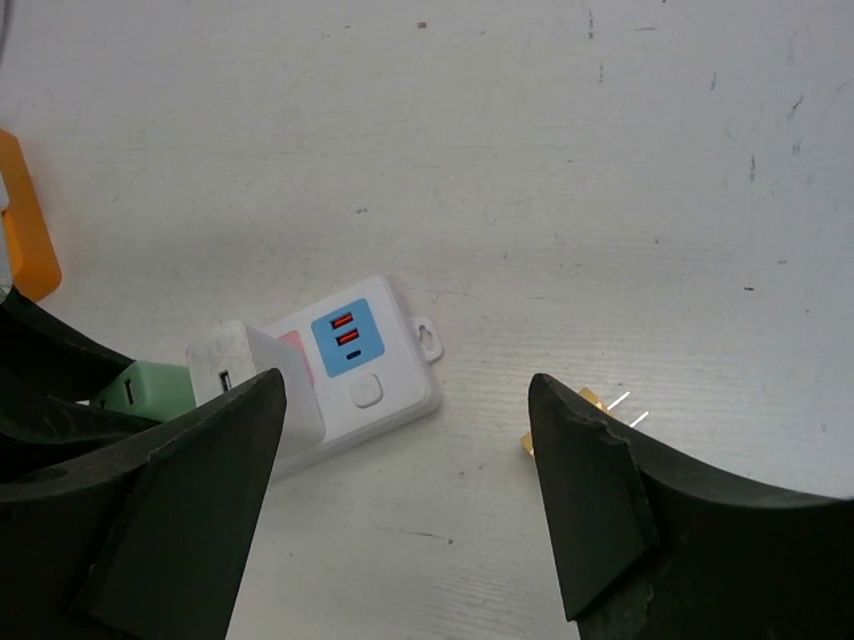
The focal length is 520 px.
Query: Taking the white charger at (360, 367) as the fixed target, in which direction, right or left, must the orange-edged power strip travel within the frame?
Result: right
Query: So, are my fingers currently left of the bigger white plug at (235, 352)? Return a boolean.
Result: False
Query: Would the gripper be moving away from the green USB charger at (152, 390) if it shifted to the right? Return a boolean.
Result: True
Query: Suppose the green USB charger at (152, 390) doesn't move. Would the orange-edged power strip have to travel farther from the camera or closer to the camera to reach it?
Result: closer
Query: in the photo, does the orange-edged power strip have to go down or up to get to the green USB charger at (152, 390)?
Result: down
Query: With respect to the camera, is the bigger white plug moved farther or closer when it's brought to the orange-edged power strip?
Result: farther
